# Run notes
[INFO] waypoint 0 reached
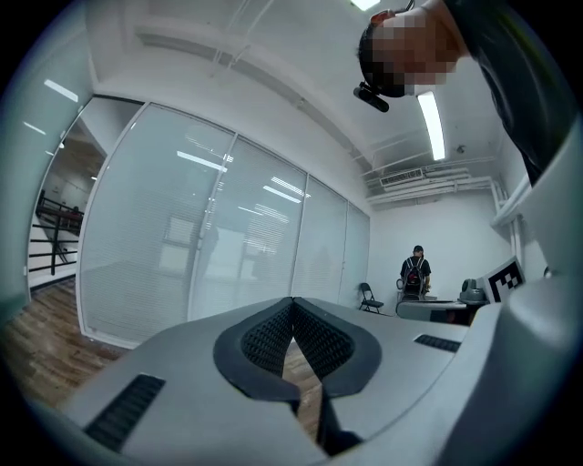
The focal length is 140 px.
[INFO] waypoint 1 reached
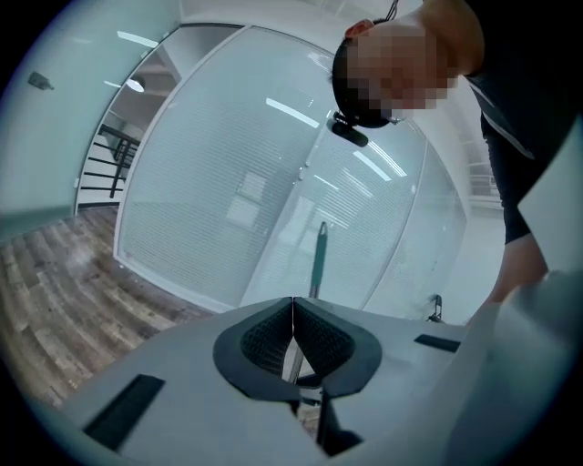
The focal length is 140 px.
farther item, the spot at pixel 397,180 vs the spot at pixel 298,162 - the spot at pixel 397,180
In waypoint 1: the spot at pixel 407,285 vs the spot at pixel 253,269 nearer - the spot at pixel 253,269
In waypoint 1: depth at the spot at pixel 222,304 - 0.84 m
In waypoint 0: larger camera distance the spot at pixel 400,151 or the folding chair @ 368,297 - the folding chair @ 368,297
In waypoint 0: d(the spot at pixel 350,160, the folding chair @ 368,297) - 3.10 m
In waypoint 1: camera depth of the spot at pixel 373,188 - 0.93 m
